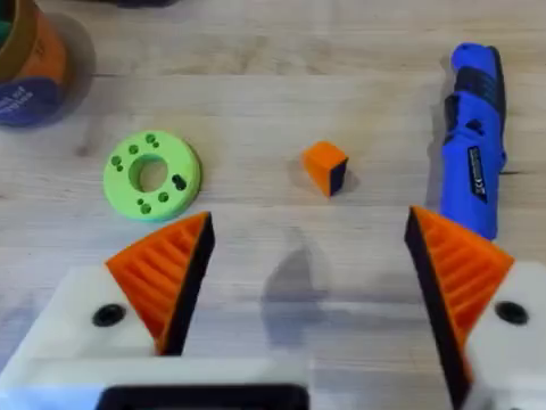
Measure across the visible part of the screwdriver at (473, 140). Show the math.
Actual size ≈ 5.0 cm
Edge pixels: (445, 139), (503, 142)
Size in the image = sqrt((503 - 445)^2 + (142 - 139)^2) = 58 px
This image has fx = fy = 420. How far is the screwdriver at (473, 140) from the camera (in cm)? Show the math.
Depth = focal length * actual size / size in the image = 420 * 5.0 / 58 = 36.2 cm
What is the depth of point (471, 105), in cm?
37.6
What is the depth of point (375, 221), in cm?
39.2
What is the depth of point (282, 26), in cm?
44.1
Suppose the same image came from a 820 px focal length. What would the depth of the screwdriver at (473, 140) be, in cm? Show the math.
Depth = focal length * actual size / size in the image = 820 * 5.0 / 58 = 70.7 cm
